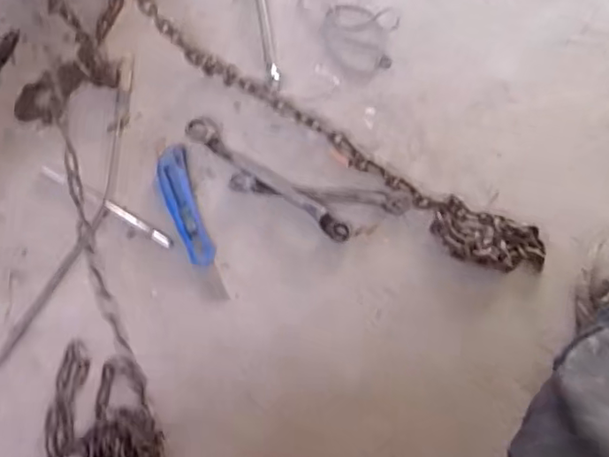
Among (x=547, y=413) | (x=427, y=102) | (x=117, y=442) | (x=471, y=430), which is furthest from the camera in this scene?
(x=427, y=102)

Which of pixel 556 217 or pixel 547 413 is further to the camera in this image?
pixel 556 217

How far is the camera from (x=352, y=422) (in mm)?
702

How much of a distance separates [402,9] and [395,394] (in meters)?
0.520

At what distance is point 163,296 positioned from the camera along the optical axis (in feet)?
2.299

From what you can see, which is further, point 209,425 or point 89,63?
point 89,63

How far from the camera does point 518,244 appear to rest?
768mm

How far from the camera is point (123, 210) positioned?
2.345ft

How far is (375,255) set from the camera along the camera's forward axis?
2.456ft

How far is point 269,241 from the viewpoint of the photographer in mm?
729

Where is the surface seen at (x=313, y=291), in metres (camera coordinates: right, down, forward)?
(0.011, 0.077, 0.724)

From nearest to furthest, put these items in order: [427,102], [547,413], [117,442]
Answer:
[547,413] < [117,442] < [427,102]

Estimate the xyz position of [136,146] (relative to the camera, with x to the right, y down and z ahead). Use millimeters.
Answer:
(-216, -105, 750)

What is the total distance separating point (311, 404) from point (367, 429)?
0.246 ft

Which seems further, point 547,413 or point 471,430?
point 471,430

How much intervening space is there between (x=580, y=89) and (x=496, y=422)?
477 mm

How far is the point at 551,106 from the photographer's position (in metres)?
0.860

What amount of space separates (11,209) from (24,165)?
0.058 meters

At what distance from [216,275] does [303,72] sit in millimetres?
303

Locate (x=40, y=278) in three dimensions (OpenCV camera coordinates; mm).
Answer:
(-319, 61, 694)

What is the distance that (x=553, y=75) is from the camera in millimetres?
872

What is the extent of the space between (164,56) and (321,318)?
1.300ft

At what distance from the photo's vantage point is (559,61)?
2.873 ft
